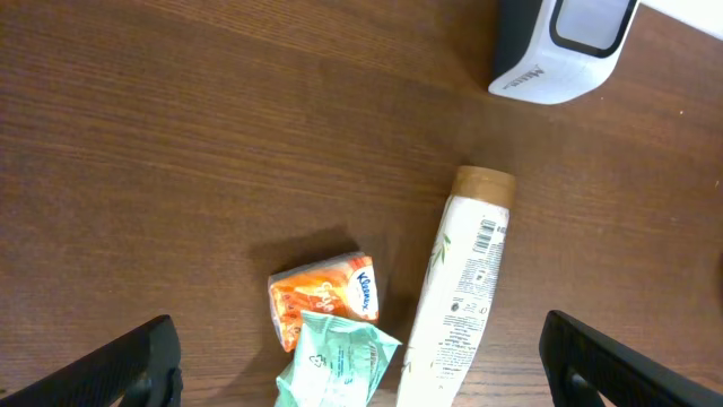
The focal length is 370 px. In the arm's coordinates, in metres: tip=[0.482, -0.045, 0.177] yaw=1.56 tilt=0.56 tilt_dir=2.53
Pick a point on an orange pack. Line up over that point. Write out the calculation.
Orange pack: at (328, 287)
Spot straight below the gripper: (275, 249)
Gap right in the image: about 0.033 m
Gap up in the image: about -0.025 m
Image right, in the arm's axes = (cos(yaw), sin(yaw)) = (cos(1.56), sin(1.56)) = (0.011, 1.000)
Image up, in the arm's axes = (-sin(yaw), cos(yaw)) = (-1.000, 0.011)
Move = gap right * image right + gap up * image up = 0.033 * (0.011, 1.000) + (-0.025) * (-1.000, 0.011) = (0.025, 0.033) m
Goal = tip + move = (0.482, -0.045) + (0.025, 0.033) = (0.507, -0.012) m
Length of the move = sqrt(0.025^2 + 0.033^2) = 0.041 m
Already lined up (within 0.02 m)? 0.041 >= 0.02, so no
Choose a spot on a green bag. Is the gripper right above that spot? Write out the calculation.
Green bag: at (332, 374)
Spot straight below the gripper: (275, 249)
Gap right in the image: about 0.034 m
Gap up in the image: about -0.082 m
Image right, in the arm's axes = (cos(yaw), sin(yaw)) = (cos(1.56), sin(1.56)) = (0.011, 1.000)
Image up, in the arm's axes = (-sin(yaw), cos(yaw)) = (-1.000, 0.011)
Move = gap right * image right + gap up * image up = 0.034 * (0.011, 1.000) + (-0.082) * (-1.000, 0.011) = (0.082, 0.033) m
Goal = tip + move = (0.482, -0.045) + (0.082, 0.033) = (0.564, -0.012) m
Length of the move = sqrt(0.082^2 + 0.033^2) = 0.088 m
Lined up (within 0.02 m)? 0.088 >= 0.02, so no
